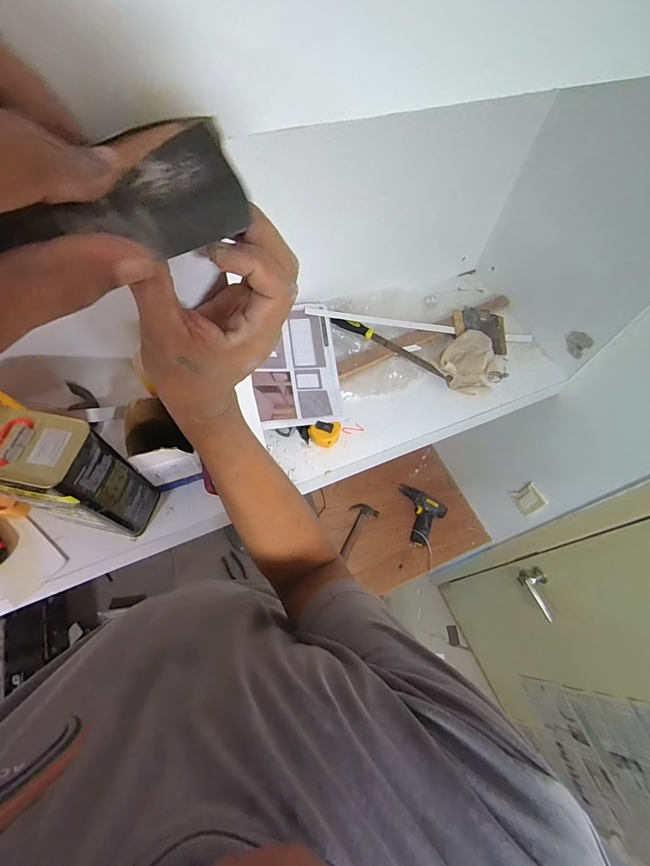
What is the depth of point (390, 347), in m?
0.794
